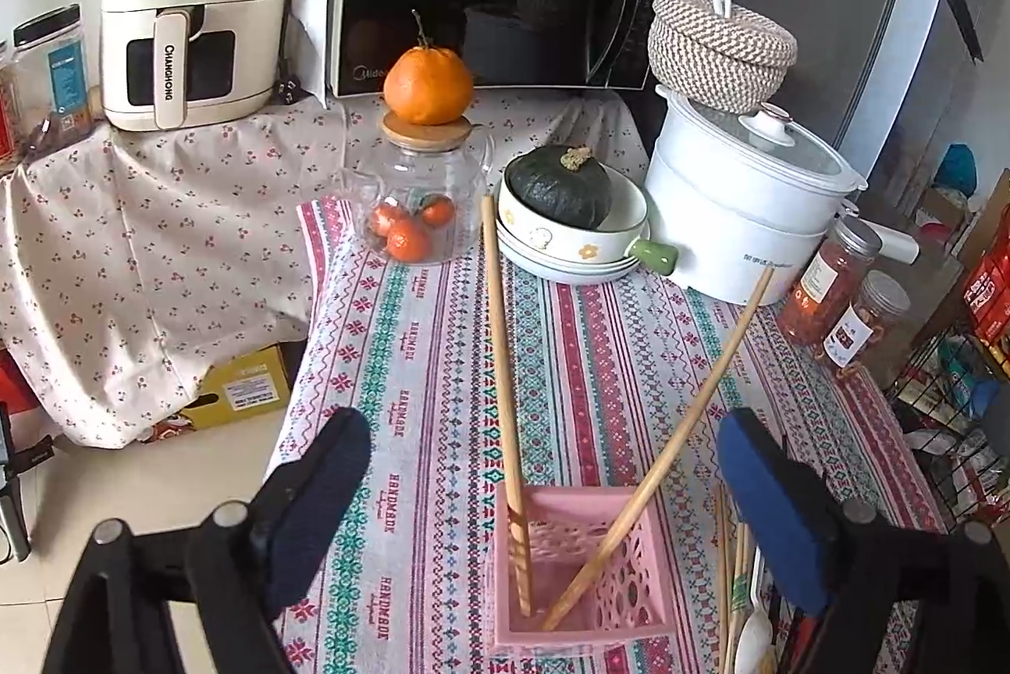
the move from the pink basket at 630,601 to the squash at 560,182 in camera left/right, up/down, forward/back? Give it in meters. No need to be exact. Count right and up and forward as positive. [-0.03, +0.25, +0.24]
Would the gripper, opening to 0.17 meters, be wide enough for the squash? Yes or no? yes
